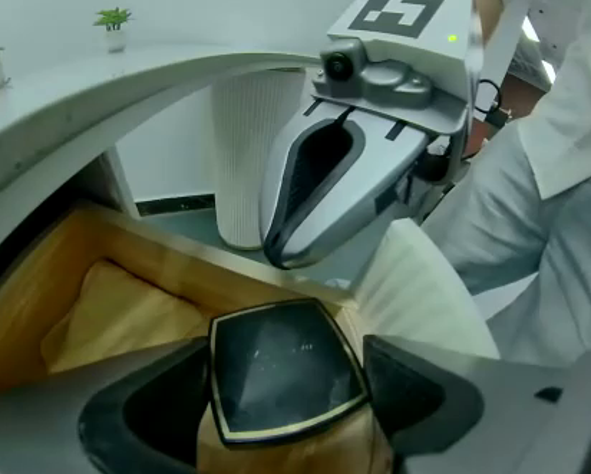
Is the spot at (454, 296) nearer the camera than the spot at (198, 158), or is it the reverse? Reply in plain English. Looking at the spot at (454, 296) and the spot at (198, 158), the camera sits closer to the spot at (454, 296).
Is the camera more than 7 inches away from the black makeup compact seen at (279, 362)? No
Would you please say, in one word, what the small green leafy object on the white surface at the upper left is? Plant
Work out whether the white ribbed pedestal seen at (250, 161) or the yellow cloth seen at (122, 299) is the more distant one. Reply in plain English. Between the white ribbed pedestal seen at (250, 161) and the yellow cloth seen at (122, 299), the greater distance from the camera belongs to the white ribbed pedestal.
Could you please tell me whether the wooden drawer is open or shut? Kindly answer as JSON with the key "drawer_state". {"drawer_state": "open"}
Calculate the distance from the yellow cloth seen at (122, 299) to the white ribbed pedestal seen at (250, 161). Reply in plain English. The real-world distance between the yellow cloth seen at (122, 299) and the white ribbed pedestal seen at (250, 161) is approximately 21.9 inches.
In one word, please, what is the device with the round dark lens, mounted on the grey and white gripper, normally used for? Filming
